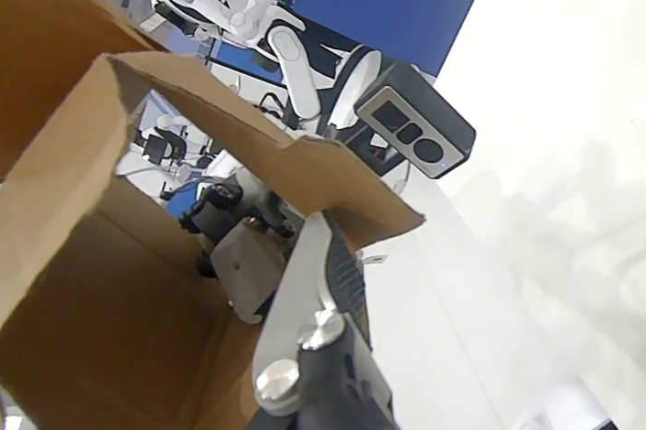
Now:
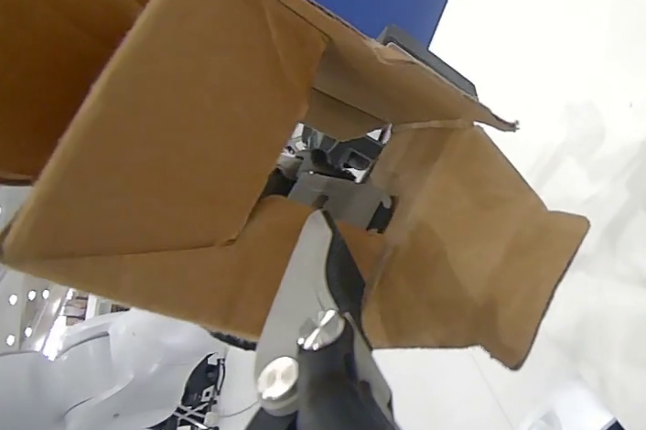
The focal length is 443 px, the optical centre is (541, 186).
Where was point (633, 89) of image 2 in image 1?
[637, 109]
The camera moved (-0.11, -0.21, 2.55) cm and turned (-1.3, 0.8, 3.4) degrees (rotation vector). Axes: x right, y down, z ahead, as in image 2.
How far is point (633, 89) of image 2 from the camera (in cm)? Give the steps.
Same point in image 1: (637, 109)
Lens distortion: small
Corrected for the turn = (637, 109) rotated by (1.3, -0.8, -3.4) degrees = (626, 93)
Parallax in x = 626 - 633 = -7 px, too small to triangulate
Estimated depth ≈ 35.2 cm
